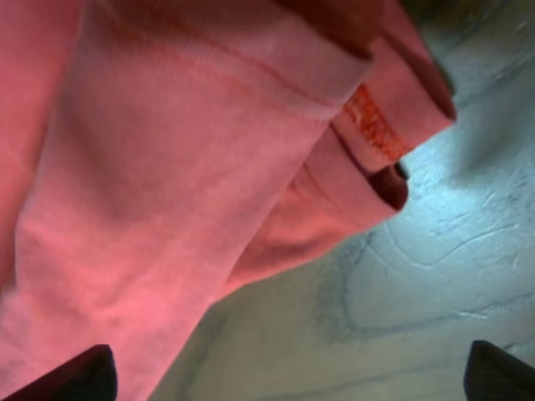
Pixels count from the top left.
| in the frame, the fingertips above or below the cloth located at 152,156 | below |
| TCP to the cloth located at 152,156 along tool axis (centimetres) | 3 |
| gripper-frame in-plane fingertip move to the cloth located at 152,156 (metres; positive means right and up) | [-0.04, 0.04] |
